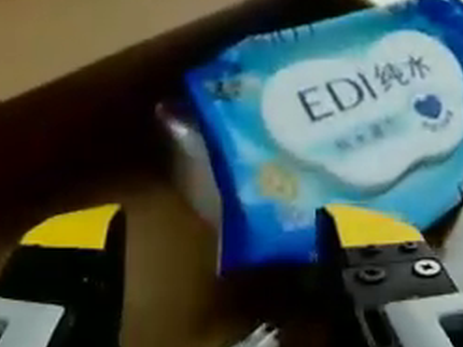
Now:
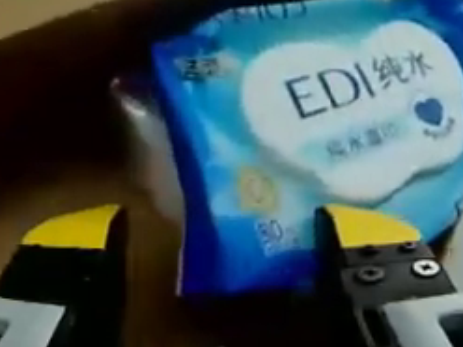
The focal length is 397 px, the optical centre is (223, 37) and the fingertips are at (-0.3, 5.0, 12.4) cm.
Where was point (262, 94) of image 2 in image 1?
[278, 105]
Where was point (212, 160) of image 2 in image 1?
[239, 160]
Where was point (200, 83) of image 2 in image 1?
[228, 101]
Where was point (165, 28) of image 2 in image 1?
[196, 58]
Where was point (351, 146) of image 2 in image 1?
[357, 141]
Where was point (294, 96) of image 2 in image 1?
[305, 104]
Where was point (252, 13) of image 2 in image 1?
[267, 39]
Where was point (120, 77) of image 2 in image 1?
[163, 102]
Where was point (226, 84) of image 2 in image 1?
[249, 100]
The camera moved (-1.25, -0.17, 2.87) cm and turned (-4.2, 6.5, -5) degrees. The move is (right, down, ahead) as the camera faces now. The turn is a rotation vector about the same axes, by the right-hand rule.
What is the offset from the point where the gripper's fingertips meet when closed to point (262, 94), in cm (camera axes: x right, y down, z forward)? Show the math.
Same point in image 1: (278, 105)
Lens distortion: small
With the camera's turn undone = (278, 105) rotated by (4.2, -6.5, 5) degrees = (228, 77)
Disparity in x = 228 - 262 = -34 px
Pixels from centre = 228 - 223 = 5 px
Depth = (focal length × move right - pixels from centre × move ahead) / disparity = (397 × (-1.25) - 5 × 2.87) / (-34) = (-496.25 - 14.35) / (-34) = -510.6 / (-34) = 15.0 cm
Right of the camera = (x - centre x) × depth / focal length = (262 - 223) × 15.0 / 397 = 1.5 cm
Down from the camera = (y - centre y) × depth / focal length = (94 - 37) × 15.0 / 397 = 2.2 cm
Offset = (right, down, depth) - fingertips = (1.5, 2.2, 15.0) - (-0.3, 5.0, 12.4) = (1.8, -2.8, 2.6) cm
Is that point where the fingertips would close? no
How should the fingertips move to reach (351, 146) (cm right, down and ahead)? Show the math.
Same point in image 1: (357, 141)
Lens distortion: significant, but it mostly cancels in the depth
With the camera's turn undone = (357, 141) rotated by (4.2, -6.5, 5) degrees = (299, 117)
Disparity in x = 299 - 351 = -52 px
Pixels from centre = 299 - 223 = 76 px
Depth = (focal length × move right - pixels from centre × move ahead) / disparity = (397 × (-1.25) - 76 × 2.87) / (-52) = (-496.25 - 218.12) / (-52) = -714.37 / (-52) = 13.7 cm
Right of the camera ≈ 4.7 cm
Down from the camera ≈ 4.0 cm
Offset = (right, down, depth) - fingertips = (4.7, 4.0, 13.7) - (-0.3, 5.0, 12.4) = (5.0, -1.0, 1.3) cm
Is that point where the fingertips would close? maybe
